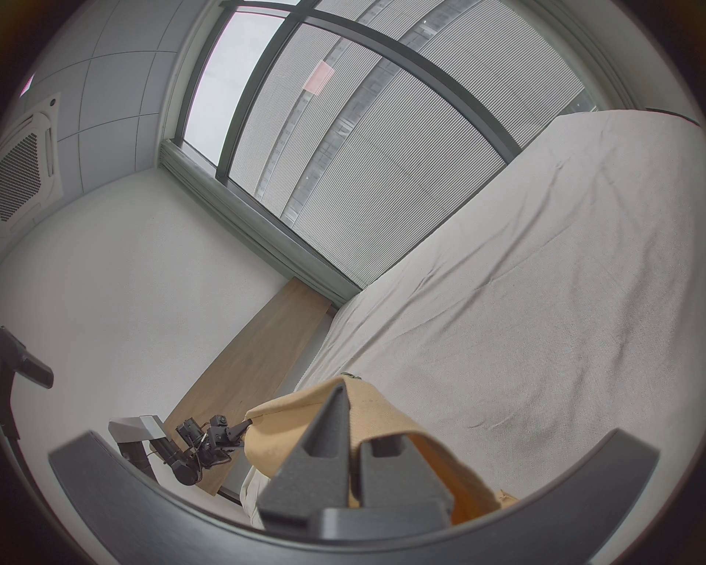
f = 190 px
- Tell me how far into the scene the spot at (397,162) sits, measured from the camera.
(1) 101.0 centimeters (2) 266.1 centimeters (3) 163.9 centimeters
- (1) 101.0 centimeters
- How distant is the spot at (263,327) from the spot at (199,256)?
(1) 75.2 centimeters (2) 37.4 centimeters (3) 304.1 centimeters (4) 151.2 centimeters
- (1) 75.2 centimeters
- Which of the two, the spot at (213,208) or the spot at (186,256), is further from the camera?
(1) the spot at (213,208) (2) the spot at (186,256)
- (1) the spot at (213,208)
